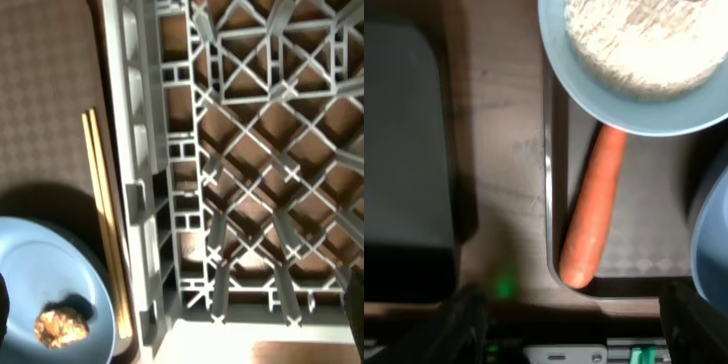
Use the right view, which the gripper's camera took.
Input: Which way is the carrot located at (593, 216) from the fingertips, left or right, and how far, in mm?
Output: right by 13 mm
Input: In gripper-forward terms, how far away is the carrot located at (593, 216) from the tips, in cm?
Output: about 11.8 cm
